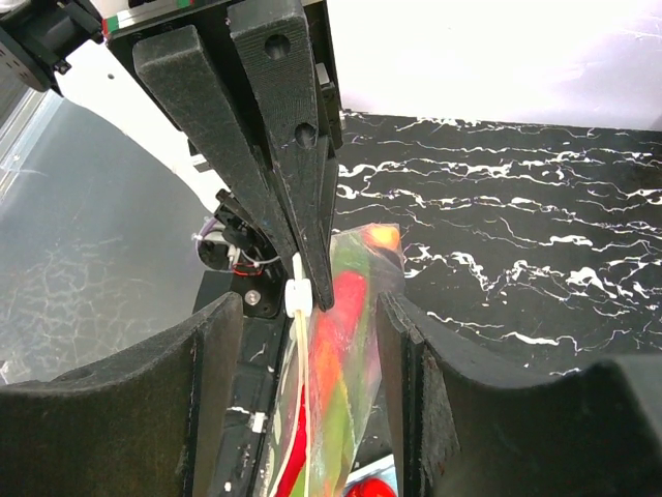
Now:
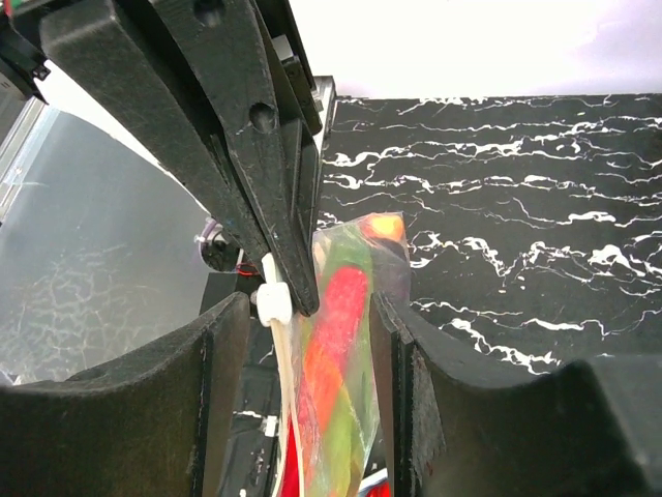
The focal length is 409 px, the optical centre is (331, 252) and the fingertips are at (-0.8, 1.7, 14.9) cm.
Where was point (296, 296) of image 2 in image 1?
[317, 292]
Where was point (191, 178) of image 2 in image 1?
[237, 182]
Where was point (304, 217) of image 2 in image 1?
[324, 223]
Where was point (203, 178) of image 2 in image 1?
[247, 183]
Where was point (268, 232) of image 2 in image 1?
[299, 234]
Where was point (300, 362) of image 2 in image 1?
[310, 355]
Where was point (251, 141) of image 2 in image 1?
[293, 154]
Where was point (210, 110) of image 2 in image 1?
[261, 125]
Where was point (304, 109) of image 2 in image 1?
[332, 127]
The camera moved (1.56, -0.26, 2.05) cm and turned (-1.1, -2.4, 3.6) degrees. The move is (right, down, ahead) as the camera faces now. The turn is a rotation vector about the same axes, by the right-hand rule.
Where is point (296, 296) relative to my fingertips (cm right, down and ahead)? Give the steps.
Same point in image 1: (317, 292)
Lens distortion: small
Corrected for the turn = (317, 292) rotated by (1.1, 2.4, -3.6) degrees = (336, 284)
Shift in x = 336 - 296 = 40 px
Pixels from centre = 336 - 331 = 5 px
Depth = (focal length * move right - pixels from centre * move ahead) / shift = (409 * 1.56 - 5 * 2.05) / 40 = (638.04 - 10.25) / 40 = 627.79 / 40 = 15.7 cm
Right of the camera = (x - centre x) * depth / focal length = (296 - 331) * 15.7 / 409 = -1.3 cm
Down from the camera = (y - centre y) * depth / focal length = (296 - 252) * 15.7 / 409 = 1.7 cm
Offset = (right, down, depth) - fingertips = (-1.3, 1.7, 15.7) - (-0.8, 1.7, 14.9) = (-0.5, 0.0, 0.8) cm
Is that point where the fingertips would close? yes
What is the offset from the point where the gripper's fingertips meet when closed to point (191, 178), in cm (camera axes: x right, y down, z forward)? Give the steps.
Same point in image 1: (237, 182)
Lens distortion: small
Corrected for the turn = (237, 182) rotated by (1.1, 2.4, -3.6) degrees = (250, 180)
Shift in x = 250 - 191 = 59 px
Pixels from centre = 250 - 331 = -81 px
Depth = (focal length * move right - pixels from centre * move ahead) / shift = (409 * 1.56 - (-81) * 2.05) / 59 = (638.04 - (-166.05)) / 59 = 804.09 / 59 = 13.6 cm
Right of the camera = (x - centre x) * depth / focal length = (191 - 331) * 13.6 / 409 = -4.7 cm
Down from the camera = (y - centre y) * depth / focal length = (178 - 252) * 13.6 / 409 = -2.5 cm
Offset = (right, down, depth) - fingertips = (-4.7, -2.5, 13.6) - (-0.8, 1.7, 14.9) = (-3.9, -4.2, -1.3) cm
Is that point where the fingertips would close? no
